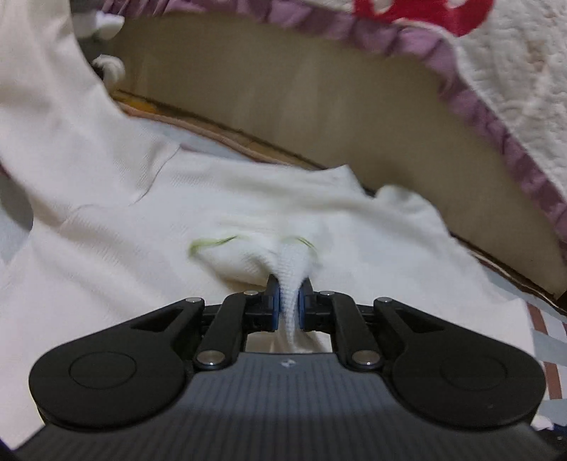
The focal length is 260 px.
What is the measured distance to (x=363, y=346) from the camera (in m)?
0.068

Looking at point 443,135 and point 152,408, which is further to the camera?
point 443,135

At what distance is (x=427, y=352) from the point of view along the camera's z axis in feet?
0.196

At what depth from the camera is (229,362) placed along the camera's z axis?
0.062 meters

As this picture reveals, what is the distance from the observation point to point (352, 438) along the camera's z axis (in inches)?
1.47

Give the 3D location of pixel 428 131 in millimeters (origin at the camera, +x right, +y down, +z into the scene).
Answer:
(200, -141, 318)

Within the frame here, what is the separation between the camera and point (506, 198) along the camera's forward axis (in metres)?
0.309

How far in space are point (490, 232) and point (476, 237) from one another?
0.028 meters

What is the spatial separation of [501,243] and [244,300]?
1.481 feet

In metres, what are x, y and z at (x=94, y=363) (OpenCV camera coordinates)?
(-0.051, 0.035, 0.049)

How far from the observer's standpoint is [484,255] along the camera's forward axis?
0.367m

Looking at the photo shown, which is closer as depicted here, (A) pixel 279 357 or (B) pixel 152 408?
(B) pixel 152 408

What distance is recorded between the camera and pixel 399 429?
3.8 centimetres

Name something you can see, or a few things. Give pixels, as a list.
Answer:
- white ribbed garment [117, 256]

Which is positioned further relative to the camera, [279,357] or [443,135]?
[443,135]

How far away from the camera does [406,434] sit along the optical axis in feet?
0.118

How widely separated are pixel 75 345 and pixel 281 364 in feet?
0.201

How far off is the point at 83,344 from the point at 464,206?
457mm
